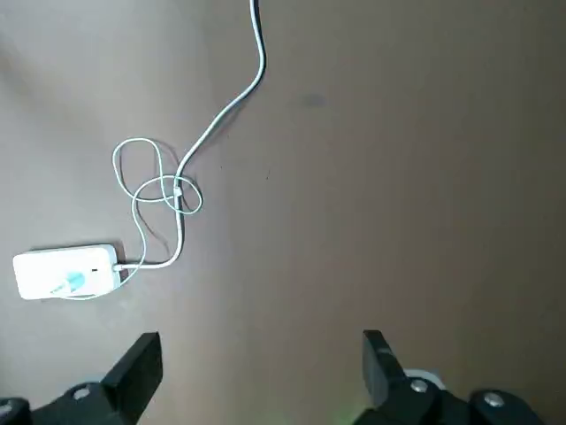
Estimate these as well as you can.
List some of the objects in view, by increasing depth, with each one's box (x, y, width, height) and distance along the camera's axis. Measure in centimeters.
white power strip: [13, 0, 253, 300], 62.7 cm
white cable: [112, 0, 154, 290], 62.8 cm

